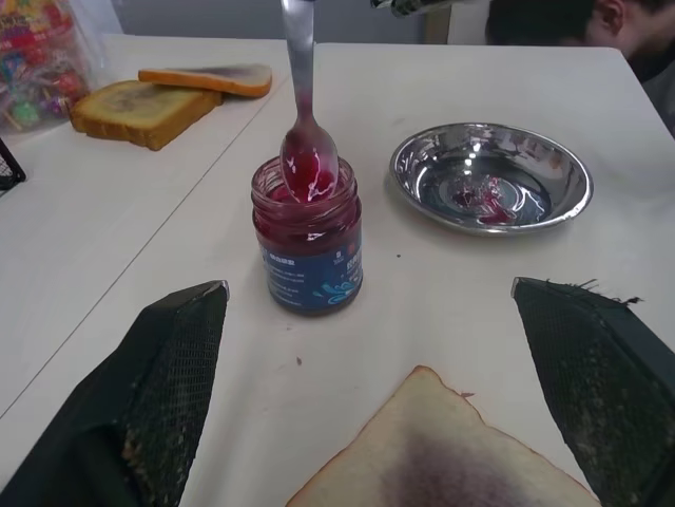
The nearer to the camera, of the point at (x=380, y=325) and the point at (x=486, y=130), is the point at (x=380, y=325).
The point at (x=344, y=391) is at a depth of 20.7 centimetres.
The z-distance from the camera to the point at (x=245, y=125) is 42.5 centimetres.
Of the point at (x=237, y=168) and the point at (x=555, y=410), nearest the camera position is the point at (x=555, y=410).
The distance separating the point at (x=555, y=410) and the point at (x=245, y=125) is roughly 40.4 centimetres.
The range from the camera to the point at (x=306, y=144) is 19.7 centimetres.
